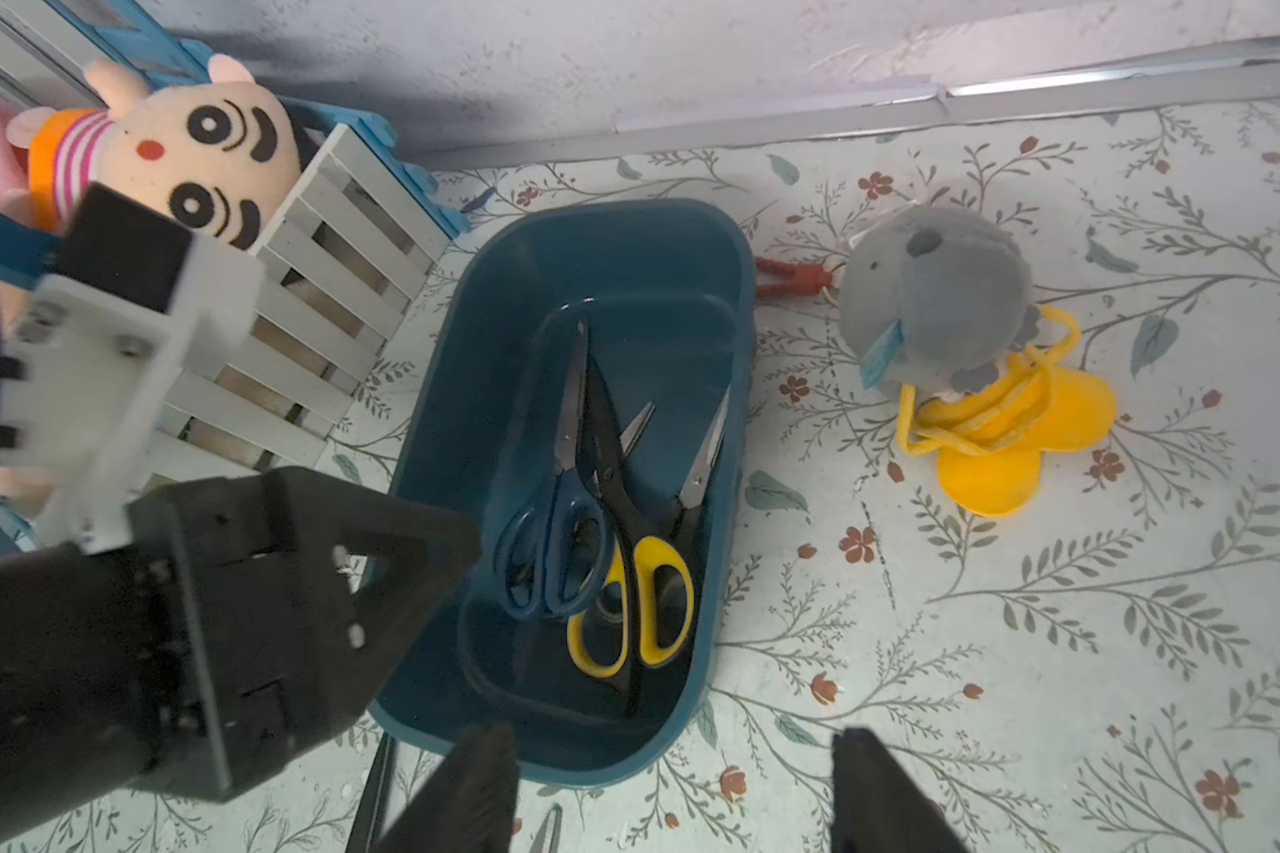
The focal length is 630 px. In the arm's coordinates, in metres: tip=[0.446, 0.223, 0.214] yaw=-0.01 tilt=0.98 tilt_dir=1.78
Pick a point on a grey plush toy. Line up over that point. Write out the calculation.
Grey plush toy: at (932, 285)
Spot straight below the gripper: (816, 766)
Gap right in the picture ≈ 0.070 m
Gap up in the picture ≈ 0.158 m
Picture right, in the arm's axes = (cos(yaw), sin(yaw)) = (cos(-0.01), sin(-0.01)) = (1.000, -0.010)
Picture up, in the arm's axes = (-sin(yaw), cos(yaw)) = (0.010, 1.000)
Move = gap right × picture right + gap up × picture up = 0.070 × (1.000, -0.010) + 0.158 × (0.010, 1.000) = (0.072, 0.157) m
Target = tip + move = (0.446, 0.223) + (0.072, 0.157) = (0.518, 0.380) m
Length of the move = √(0.072² + 0.157²) = 0.173 m
Lined up before the move (within 0.02 m)? 0.173 ≥ 0.02, so no
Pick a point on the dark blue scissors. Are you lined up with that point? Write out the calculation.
Dark blue scissors: at (552, 554)
Spot straight below the gripper: (816, 766)
Gap right in the picture ≈ -0.119 m
Gap up in the picture ≈ 0.088 m
Picture right, in the arm's axes = (cos(yaw), sin(yaw)) = (cos(-0.01), sin(-0.01)) = (1.000, -0.010)
Picture up, in the arm's axes = (-sin(yaw), cos(yaw)) = (0.010, 1.000)
Move = gap right × picture right + gap up × picture up = -0.119 × (1.000, -0.010) + 0.088 × (0.010, 1.000) = (-0.118, 0.089) m
Target = tip + move = (0.446, 0.223) + (-0.118, 0.089) = (0.328, 0.312) m
Length of the move = √((-0.118)² + 0.089²) = 0.148 m
Lined up (within 0.02 m)? 0.148 ≥ 0.02, so no
